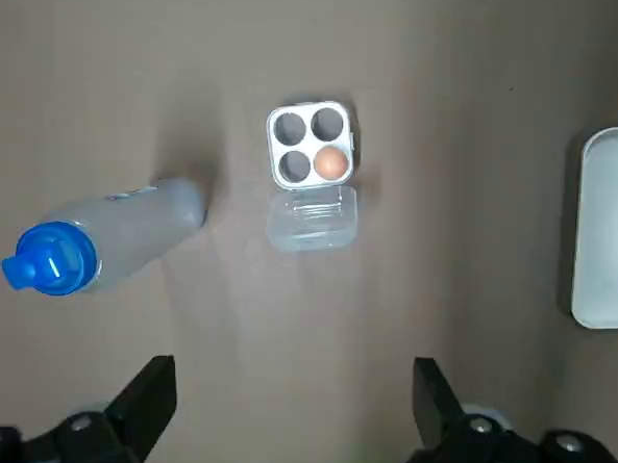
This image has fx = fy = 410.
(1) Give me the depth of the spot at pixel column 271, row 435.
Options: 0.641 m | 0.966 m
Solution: 0.641 m
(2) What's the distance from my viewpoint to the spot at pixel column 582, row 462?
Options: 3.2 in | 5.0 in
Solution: 3.2 in
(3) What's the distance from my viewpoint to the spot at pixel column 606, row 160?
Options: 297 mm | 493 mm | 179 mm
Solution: 493 mm
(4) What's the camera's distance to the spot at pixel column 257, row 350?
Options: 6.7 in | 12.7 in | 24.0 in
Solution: 24.0 in
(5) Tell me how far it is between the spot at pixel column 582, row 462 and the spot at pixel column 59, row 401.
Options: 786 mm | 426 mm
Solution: 786 mm
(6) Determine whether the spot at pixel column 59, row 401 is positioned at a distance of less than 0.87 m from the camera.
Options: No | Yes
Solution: Yes
